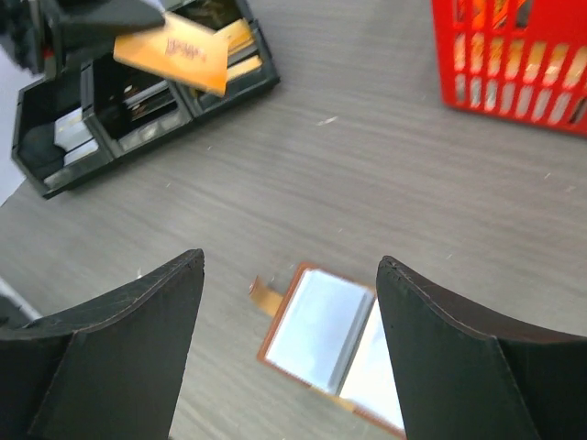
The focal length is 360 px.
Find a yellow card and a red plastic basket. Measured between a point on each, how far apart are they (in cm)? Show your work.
Yellow card: pixel (184, 52), depth ≈ 27.8 cm
Red plastic basket: pixel (508, 66), depth ≈ 30.3 cm
Difference in the image plane ≈ 26.8 cm
Depth difference = 30.3 − 27.8 = 2.5 cm
Total distance = √(difference in the image plane² + depth difference²) = √(26.8² + 2.5²) = 26.9 cm
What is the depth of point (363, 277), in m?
0.34
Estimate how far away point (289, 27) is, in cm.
53.1
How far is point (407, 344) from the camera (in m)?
0.11
